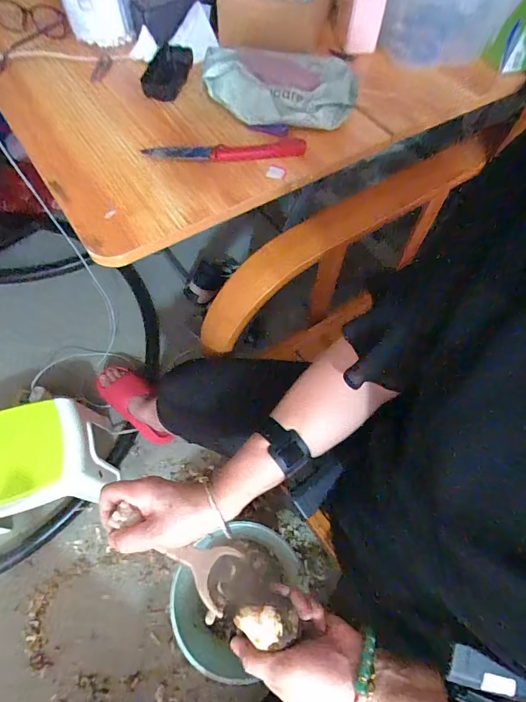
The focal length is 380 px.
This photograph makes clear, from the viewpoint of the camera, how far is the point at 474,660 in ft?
0.91

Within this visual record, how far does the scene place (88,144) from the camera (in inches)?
20.13

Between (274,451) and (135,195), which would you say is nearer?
(274,451)

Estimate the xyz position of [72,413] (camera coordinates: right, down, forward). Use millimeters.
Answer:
(-431, 145, 836)

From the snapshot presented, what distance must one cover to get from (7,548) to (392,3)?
127.5 cm

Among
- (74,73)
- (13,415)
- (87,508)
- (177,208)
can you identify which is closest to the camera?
(177,208)

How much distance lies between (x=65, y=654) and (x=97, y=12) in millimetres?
1152

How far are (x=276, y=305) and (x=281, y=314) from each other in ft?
0.07

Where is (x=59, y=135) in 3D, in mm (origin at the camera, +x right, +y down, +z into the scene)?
(-267, -280, 513)

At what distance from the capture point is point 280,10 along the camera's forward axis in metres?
0.64

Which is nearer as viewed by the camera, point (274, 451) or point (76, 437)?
point (274, 451)

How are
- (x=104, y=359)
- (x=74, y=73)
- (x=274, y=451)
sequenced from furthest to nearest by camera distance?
1. (x=104, y=359)
2. (x=74, y=73)
3. (x=274, y=451)

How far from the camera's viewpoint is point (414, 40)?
2.070 ft

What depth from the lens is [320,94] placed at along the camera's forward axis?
0.52m

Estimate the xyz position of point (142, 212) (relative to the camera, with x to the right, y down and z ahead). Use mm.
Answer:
(-141, -159, 450)

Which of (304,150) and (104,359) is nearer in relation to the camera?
(304,150)

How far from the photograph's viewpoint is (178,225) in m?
0.44

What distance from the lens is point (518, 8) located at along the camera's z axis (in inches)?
22.82

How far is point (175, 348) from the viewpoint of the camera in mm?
1204

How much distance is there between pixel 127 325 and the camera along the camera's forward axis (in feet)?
3.73

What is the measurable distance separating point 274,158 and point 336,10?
0.44 meters

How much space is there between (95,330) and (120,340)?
7.4 cm

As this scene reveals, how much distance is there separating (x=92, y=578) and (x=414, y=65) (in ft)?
3.86
